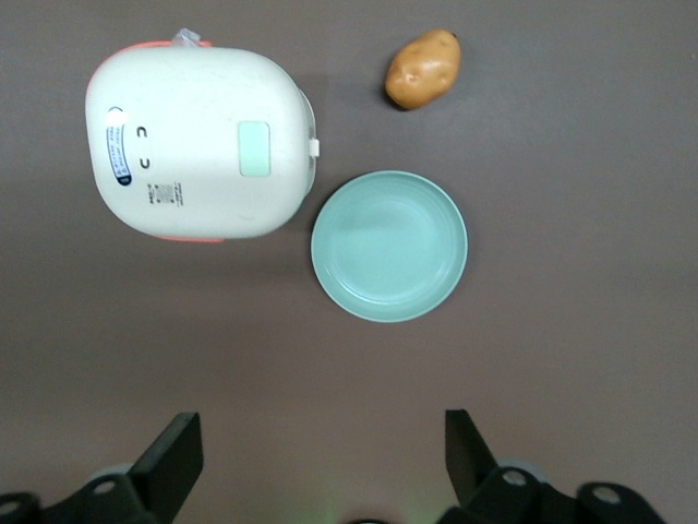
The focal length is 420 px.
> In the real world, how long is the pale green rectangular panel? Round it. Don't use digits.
Four centimetres
